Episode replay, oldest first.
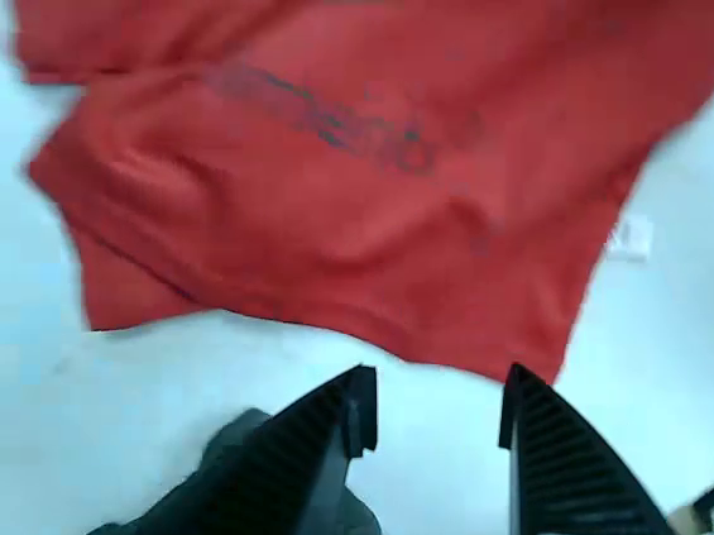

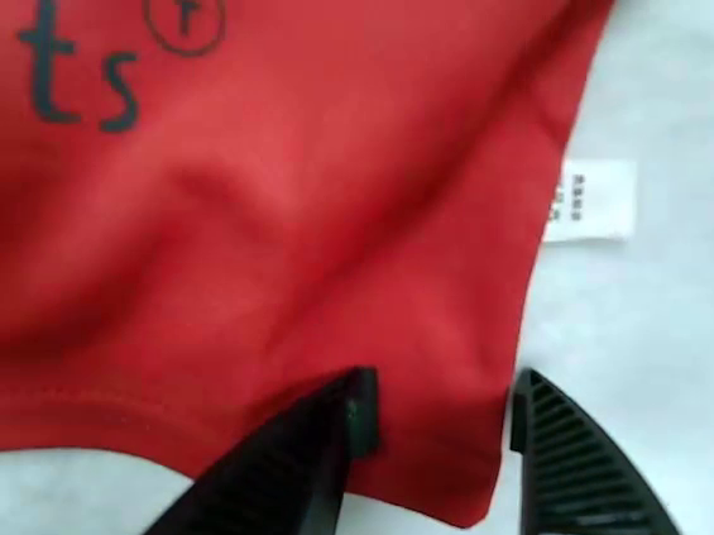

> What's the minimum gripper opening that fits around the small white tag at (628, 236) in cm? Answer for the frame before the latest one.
1.5 cm
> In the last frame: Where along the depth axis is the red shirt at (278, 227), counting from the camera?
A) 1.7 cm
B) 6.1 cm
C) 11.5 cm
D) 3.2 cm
C)
